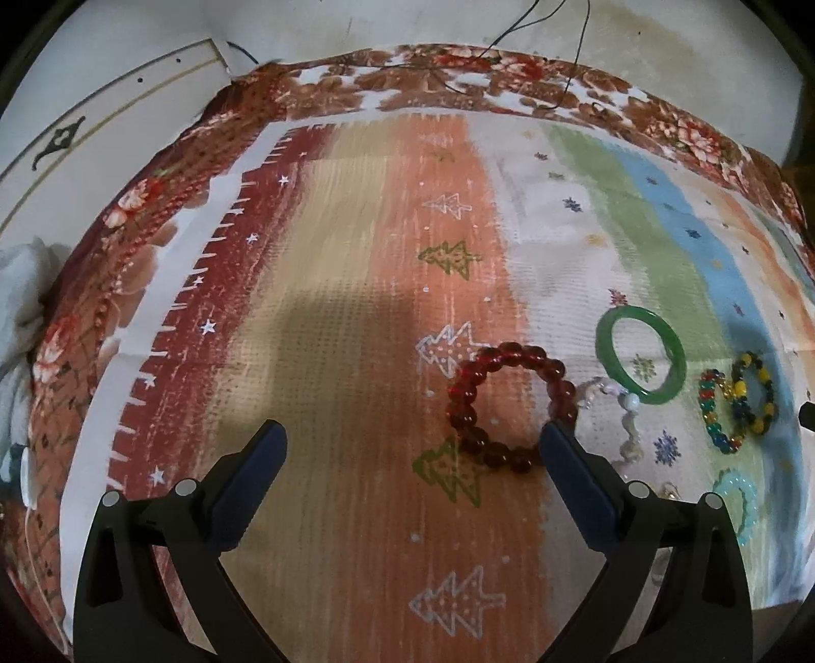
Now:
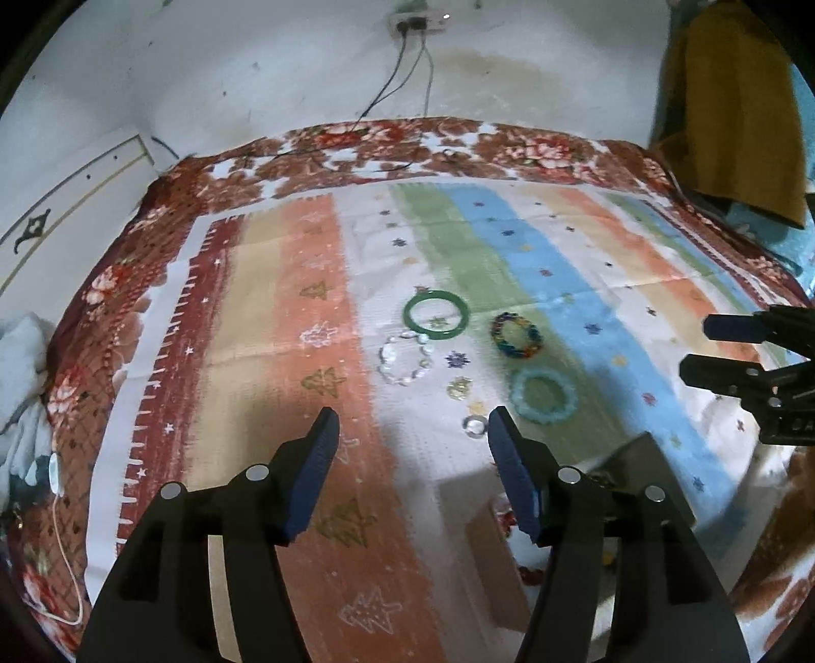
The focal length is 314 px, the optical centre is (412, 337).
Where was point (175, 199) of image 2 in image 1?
[247, 103]
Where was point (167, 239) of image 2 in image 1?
[223, 147]
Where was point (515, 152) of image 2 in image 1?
[667, 129]
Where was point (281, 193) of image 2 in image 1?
[390, 105]
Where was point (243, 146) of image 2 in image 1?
[341, 55]
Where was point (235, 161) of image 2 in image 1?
[329, 67]
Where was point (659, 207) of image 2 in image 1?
[793, 244]
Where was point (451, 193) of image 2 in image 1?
[617, 155]
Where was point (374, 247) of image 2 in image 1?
[538, 202]
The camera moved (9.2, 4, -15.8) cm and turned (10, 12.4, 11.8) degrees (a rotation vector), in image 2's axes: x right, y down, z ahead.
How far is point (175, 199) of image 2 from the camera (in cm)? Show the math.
In image 1: (247, 103)
Lens distortion: too large to triangulate
Depth by eye: about 59.8 cm
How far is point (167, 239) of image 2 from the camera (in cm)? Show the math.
In image 1: (223, 147)
Lens distortion: too large to triangulate
Depth by eye: about 47.7 cm
